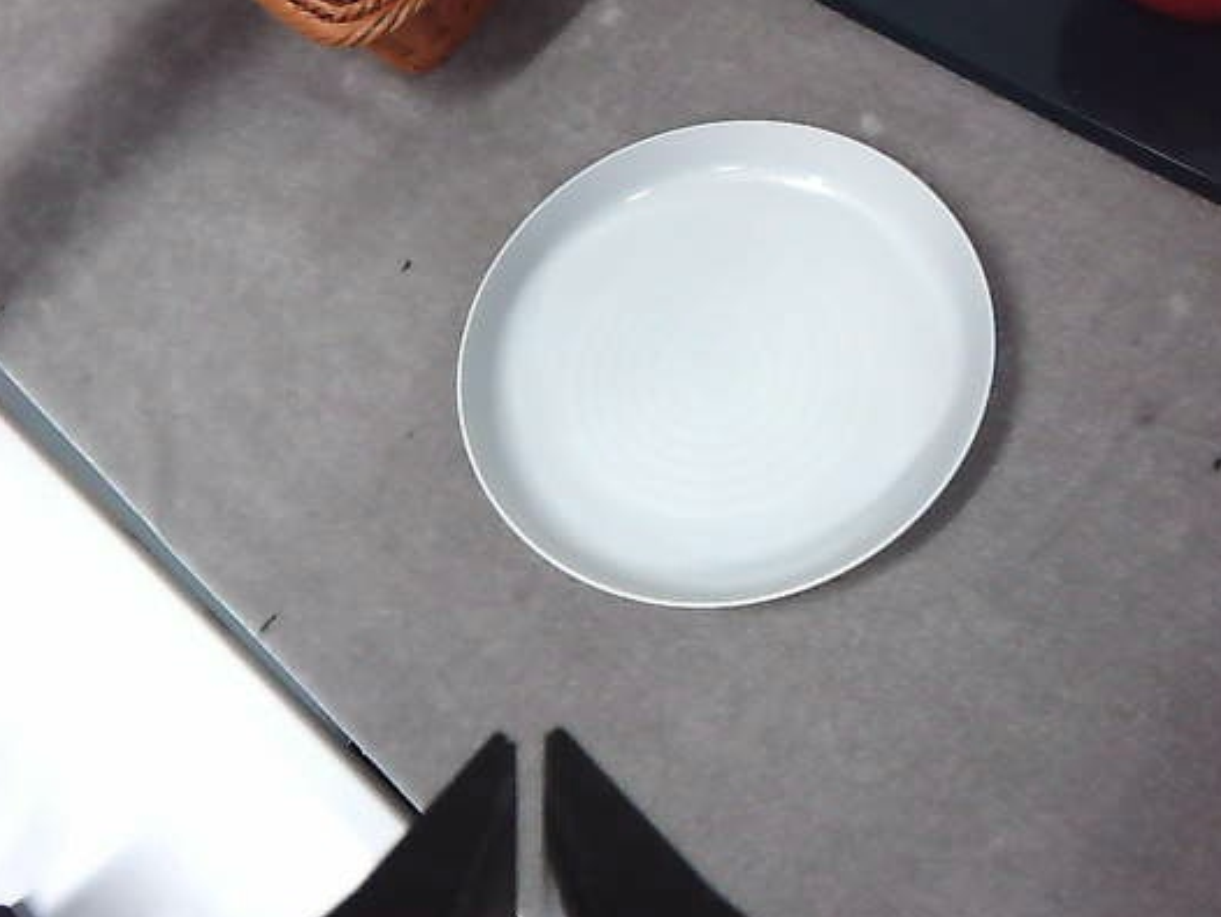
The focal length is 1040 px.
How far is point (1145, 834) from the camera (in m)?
0.30
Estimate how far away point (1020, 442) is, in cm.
34.4
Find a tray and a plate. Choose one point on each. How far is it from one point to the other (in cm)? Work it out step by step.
Tray: at (971, 31), depth ≈ 38.6 cm
Plate: at (553, 265), depth ≈ 40.9 cm
Gap in the image plane ≈ 17.2 cm
Depth gap = 40.9 − 38.6 = 2.3 cm
Total distance = √(gap in the image plane² + depth gap²) = √(17.2² + 2.3²) = 17.4 cm
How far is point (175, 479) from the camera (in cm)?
43.8
